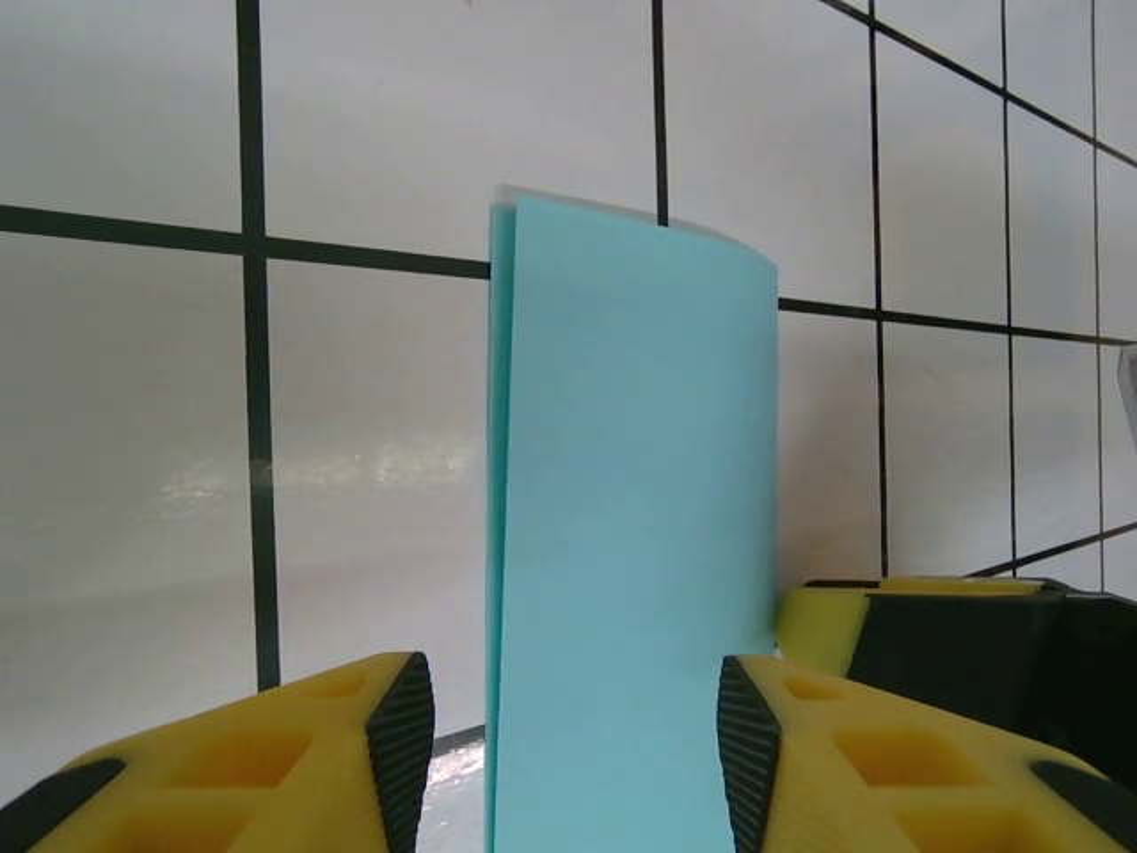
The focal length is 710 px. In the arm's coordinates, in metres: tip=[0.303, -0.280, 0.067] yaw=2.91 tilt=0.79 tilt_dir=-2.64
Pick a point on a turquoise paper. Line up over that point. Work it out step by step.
Turquoise paper: at (633, 329)
Going straight down, the gripper lands at: (398, 608)
Offset right in the picture ≈ 0.060 m
Offset up in the picture ≈ 0.062 m
Picture right, in the arm's axes = (cos(yaw), sin(yaw)) = (cos(2.91), sin(2.91)) = (-0.973, 0.230)
Picture up, in the arm's axes = (-sin(yaw), cos(yaw)) = (-0.230, -0.973)
Move = offset right * picture right + offset up * picture up = 0.060 * (-0.973, 0.230) + 0.062 * (-0.230, -0.973) = (-0.073, -0.047) m
New position = tip + move = (0.303, -0.280) + (-0.073, -0.047) = (0.230, -0.327) m
Distance to move = sqrt((-0.073)^2 + (-0.047)^2) = 0.087 m
Already lined up (within 0.02 m)? 0.087 >= 0.02, so no
